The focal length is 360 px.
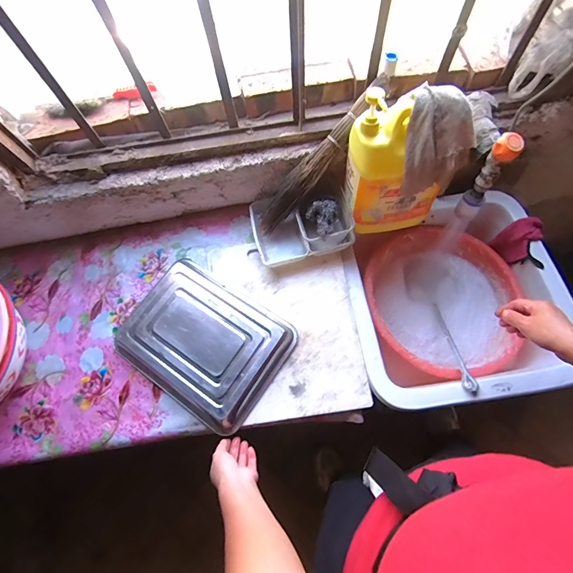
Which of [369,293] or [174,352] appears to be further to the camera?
[369,293]

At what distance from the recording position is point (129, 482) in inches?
51.54

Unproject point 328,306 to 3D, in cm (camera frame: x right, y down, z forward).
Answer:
(9.1, 4.4, 76.8)

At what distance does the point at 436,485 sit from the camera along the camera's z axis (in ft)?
1.113

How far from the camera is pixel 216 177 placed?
0.767m

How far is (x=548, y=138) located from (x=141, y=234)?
0.960 meters

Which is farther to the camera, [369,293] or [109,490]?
[109,490]

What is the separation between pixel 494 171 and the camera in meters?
0.617

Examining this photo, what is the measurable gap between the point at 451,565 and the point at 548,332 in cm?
40.8

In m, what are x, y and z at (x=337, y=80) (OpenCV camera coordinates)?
(0.105, -0.428, 0.745)

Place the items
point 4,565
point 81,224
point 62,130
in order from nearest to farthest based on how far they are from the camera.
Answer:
point 62,130
point 81,224
point 4,565

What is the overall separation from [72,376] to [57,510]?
0.772 meters

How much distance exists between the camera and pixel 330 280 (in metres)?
0.786

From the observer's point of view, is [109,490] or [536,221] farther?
[109,490]

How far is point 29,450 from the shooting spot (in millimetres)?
702

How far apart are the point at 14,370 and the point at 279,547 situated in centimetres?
62.2

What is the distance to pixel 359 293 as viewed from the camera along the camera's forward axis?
77.7cm

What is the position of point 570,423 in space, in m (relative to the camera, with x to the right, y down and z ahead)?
(0.924, 0.446, 1.166)

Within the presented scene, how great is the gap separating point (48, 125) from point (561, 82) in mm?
1024

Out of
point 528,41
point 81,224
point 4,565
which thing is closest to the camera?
point 528,41

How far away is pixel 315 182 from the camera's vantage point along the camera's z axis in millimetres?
748

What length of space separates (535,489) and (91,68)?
0.943 meters

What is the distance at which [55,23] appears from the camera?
66.9cm
